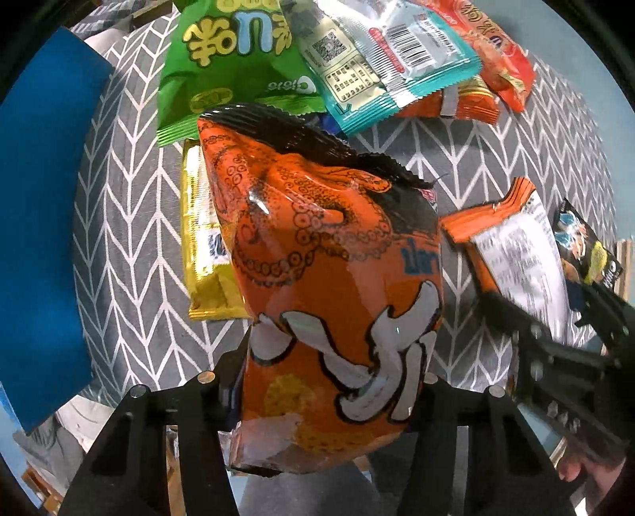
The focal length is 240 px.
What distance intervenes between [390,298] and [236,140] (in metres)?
0.068

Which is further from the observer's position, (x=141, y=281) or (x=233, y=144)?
(x=141, y=281)

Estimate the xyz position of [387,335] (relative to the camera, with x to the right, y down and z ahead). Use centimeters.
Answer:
(1.9, 1.8, 6.3)

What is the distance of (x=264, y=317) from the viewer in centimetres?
6.5

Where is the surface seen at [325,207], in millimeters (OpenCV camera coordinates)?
(2, -15, 61)

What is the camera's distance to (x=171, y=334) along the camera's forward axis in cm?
11.2

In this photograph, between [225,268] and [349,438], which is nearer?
[349,438]

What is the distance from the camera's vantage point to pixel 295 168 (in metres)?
0.069

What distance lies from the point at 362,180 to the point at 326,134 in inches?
0.98

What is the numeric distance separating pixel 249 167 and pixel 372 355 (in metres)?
0.062

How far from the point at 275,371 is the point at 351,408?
0.97 inches

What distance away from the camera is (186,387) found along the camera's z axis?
0.230 ft

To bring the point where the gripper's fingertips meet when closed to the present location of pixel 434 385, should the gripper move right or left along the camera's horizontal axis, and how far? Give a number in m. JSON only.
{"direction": "right", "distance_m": 0.042}

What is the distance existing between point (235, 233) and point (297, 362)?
0.126ft

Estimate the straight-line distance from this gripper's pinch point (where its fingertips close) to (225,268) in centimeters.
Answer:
5.9

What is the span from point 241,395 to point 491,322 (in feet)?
0.465

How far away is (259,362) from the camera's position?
6.6 cm

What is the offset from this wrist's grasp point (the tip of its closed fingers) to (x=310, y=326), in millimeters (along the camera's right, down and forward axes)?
(-1, -20, -70)

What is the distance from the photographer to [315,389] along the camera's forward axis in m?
0.062

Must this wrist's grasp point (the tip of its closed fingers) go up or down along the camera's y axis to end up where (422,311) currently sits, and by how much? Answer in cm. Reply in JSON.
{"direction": "up", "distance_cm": 2.2}

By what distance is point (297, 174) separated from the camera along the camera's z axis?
0.066m

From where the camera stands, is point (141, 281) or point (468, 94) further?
point (141, 281)

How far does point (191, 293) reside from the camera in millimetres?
107

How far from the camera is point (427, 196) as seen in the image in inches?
3.12

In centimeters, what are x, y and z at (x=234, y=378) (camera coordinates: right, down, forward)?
(-2.9, 3.9, 7.7)
